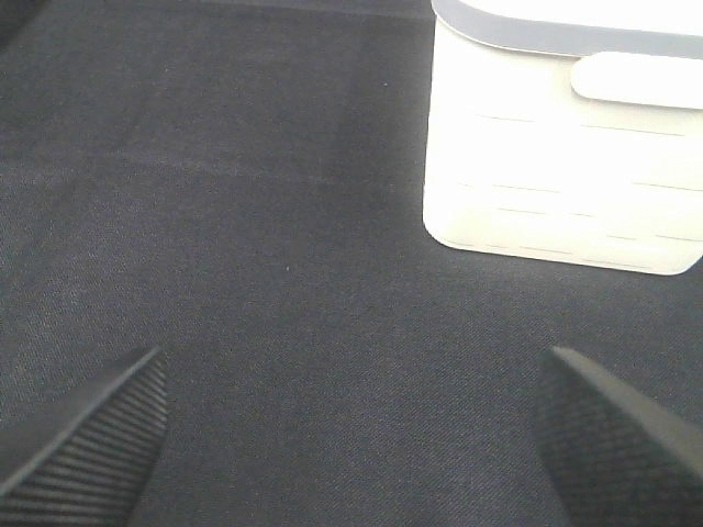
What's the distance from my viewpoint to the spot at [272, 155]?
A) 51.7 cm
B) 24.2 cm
A
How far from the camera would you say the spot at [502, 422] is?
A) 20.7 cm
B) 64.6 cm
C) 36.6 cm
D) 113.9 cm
C
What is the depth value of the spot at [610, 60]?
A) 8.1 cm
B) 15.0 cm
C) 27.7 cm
C
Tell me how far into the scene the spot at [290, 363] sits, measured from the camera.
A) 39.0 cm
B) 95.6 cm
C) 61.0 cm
A
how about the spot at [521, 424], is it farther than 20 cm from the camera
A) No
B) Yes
B
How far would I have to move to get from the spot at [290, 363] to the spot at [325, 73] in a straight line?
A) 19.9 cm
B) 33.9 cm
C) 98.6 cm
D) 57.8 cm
B
